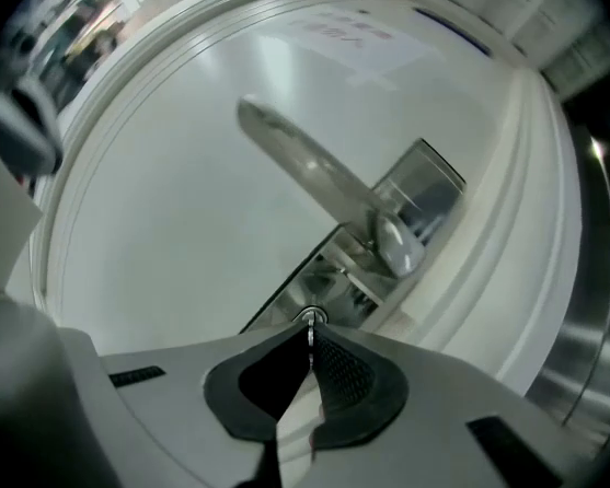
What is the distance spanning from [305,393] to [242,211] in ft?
0.580

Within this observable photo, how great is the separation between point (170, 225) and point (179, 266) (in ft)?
0.151

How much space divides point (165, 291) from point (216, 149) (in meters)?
0.165

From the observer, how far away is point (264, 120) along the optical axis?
0.241 feet

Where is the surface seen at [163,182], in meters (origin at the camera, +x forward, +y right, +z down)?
(0.157, -0.171, -0.073)

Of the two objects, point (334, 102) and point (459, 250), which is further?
point (334, 102)

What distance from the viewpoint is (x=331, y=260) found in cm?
12.9

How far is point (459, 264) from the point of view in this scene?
98mm

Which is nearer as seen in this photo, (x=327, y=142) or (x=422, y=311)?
(x=422, y=311)

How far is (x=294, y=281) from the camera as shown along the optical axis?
133 millimetres

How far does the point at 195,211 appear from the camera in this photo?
0.494 feet

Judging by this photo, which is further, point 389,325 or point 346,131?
point 346,131

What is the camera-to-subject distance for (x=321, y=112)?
14.4 cm

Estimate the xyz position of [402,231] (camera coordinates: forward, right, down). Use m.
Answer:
(0.068, 0.044, -0.006)

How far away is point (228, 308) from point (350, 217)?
13.6 centimetres

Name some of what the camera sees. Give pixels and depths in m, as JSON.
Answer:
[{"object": "round lock cylinder", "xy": [313, 314], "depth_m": 0.125}, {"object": "lever handle", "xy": [311, 171], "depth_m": 0.075}]

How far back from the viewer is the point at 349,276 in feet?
0.411

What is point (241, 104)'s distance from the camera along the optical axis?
0.238ft
